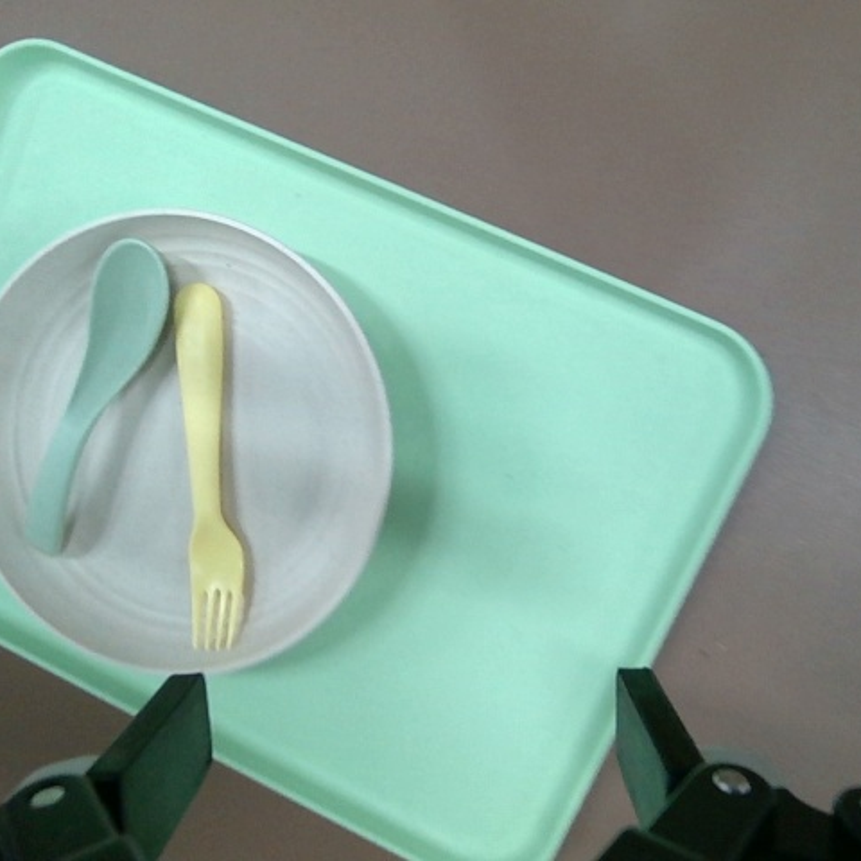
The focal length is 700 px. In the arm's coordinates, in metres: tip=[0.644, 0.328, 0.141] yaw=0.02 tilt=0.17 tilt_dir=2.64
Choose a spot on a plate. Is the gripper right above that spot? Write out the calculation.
Plate: pixel (305, 465)
Where the gripper would land: (480, 559)
Offset right in the picture: about -0.077 m
Offset up in the picture: about 0.042 m
Picture right, in the arm's axes = (cos(yaw), sin(yaw)) = (cos(0.02), sin(0.02)) = (1.000, 0.020)
Picture up, in the arm's axes = (-sin(yaw), cos(yaw)) = (-0.020, 1.000)
Move = offset right * picture right + offset up * picture up = -0.077 * (1.000, 0.020) + 0.042 * (-0.020, 1.000) = (-0.078, 0.040) m
Target = tip + move = (0.644, 0.328) + (-0.078, 0.040) = (0.566, 0.368) m
Length of the move = sqrt((-0.078)^2 + 0.040^2) = 0.088 m
Lined up (within 0.02 m)? 0.088 >= 0.02, so no
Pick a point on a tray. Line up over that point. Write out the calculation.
Tray: pixel (582, 422)
Where the gripper would land: (480, 559)
Offset right in the picture: about 0.044 m
Offset up in the picture: about 0.059 m
Picture right, in the arm's axes = (cos(yaw), sin(yaw)) = (cos(0.02), sin(0.02)) = (1.000, 0.020)
Picture up, in the arm's axes = (-sin(yaw), cos(yaw)) = (-0.020, 1.000)
Move = offset right * picture right + offset up * picture up = 0.044 * (1.000, 0.020) + 0.059 * (-0.020, 1.000) = (0.043, 0.060) m
Target = tip + move = (0.644, 0.328) + (0.043, 0.060) = (0.687, 0.388) m
Length of the move = sqrt(0.043^2 + 0.060^2) = 0.074 m
Already lined up (within 0.02 m)? 0.074 >= 0.02, so no
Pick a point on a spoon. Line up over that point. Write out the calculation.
Spoon: pixel (130, 286)
Where the gripper would land: (480, 559)
Offset right in the picture: about -0.148 m
Offset up in the picture: about 0.120 m
Picture right, in the arm's axes = (cos(yaw), sin(yaw)) = (cos(0.02), sin(0.02)) = (1.000, 0.020)
Picture up, in the arm's axes = (-sin(yaw), cos(yaw)) = (-0.020, 1.000)
Move = offset right * picture right + offset up * picture up = -0.148 * (1.000, 0.020) + 0.120 * (-0.020, 1.000) = (-0.150, 0.117) m
Target = tip + move = (0.644, 0.328) + (-0.150, 0.117) = (0.494, 0.445) m
Length of the move = sqrt((-0.150)^2 + 0.117^2) = 0.190 m
Already lined up (within 0.02 m)? 0.190 >= 0.02, so no
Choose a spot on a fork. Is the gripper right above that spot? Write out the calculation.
Fork: pixel (198, 313)
Where the gripper would land: (480, 559)
Offset right in the picture: about -0.121 m
Offset up in the picture: about 0.109 m
Picture right, in the arm's axes = (cos(yaw), sin(yaw)) = (cos(0.02), sin(0.02)) = (1.000, 0.020)
Picture up, in the arm's axes = (-sin(yaw), cos(yaw)) = (-0.020, 1.000)
Move = offset right * picture right + offset up * picture up = -0.121 * (1.000, 0.020) + 0.109 * (-0.020, 1.000) = (-0.123, 0.107) m
Target = tip + move = (0.644, 0.328) + (-0.123, 0.107) = (0.521, 0.435) m
Length of the move = sqrt((-0.123)^2 + 0.107^2) = 0.163 m
Lined up (within 0.02 m)? 0.163 >= 0.02, so no
